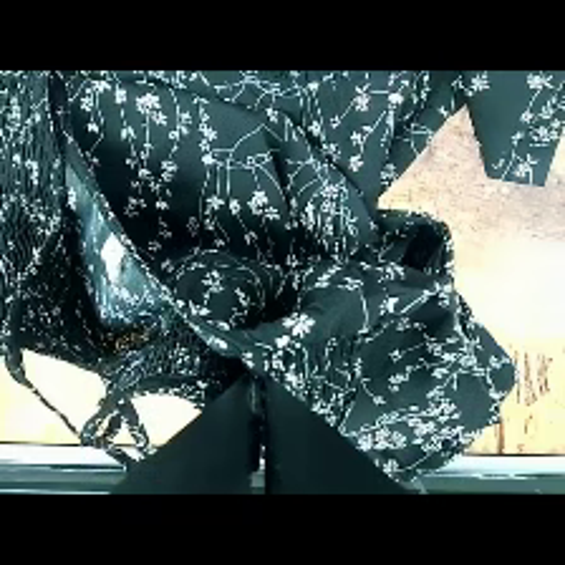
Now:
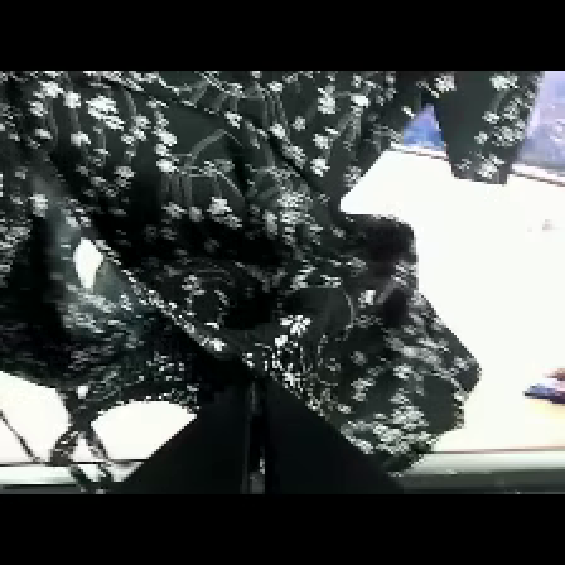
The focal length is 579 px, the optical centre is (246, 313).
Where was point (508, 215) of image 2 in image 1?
[548, 217]
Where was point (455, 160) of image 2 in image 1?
[490, 160]
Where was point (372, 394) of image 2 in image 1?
[405, 389]
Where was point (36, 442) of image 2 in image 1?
[79, 423]
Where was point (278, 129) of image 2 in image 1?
[314, 127]
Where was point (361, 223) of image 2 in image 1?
[398, 220]
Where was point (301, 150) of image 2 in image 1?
[337, 147]
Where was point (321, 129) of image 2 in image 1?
[357, 127]
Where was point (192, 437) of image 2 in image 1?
on the gripper
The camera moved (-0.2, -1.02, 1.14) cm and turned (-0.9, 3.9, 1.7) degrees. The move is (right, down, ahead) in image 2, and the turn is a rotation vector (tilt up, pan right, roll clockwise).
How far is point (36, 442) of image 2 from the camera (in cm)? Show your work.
Same point in image 1: (79, 423)
Lens distortion: small
With the camera's turn undone = (79, 423) rotated by (0.9, -3.9, -1.7) degrees = (39, 422)
Disparity in y = 422 − 442 = -20 px
Pixels from centre = 422 − 313 = 109 px
Depth = (focal length × move down − pixels from centre × move ahead) ÷ disparity = (579 × (-1.02) − 109 × 1.14) ÷ (-20) = (-590.58 − 124.26) ÷ (-20) = -714.84 ÷ (-20) = 35.7 cm
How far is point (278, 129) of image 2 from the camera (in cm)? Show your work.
Same point in image 1: (314, 127)
Lens distortion: small
With the camera's turn undone = (314, 127) rotated by (0.9, -3.9, -1.7) degrees = (269, 117)
Disparity in y = 117 − 129 = -12 px
Pixels from centre = 117 − 313 = -196 px
Depth = (focal length × move down − pixels from centre × move ahead) ÷ disparity = (579 × (-1.02) − (-196) × 1.14) ÷ (-12) = (-590.58 − (-223.44)) ÷ (-12) = -367.14 ÷ (-12) = 30.6 cm
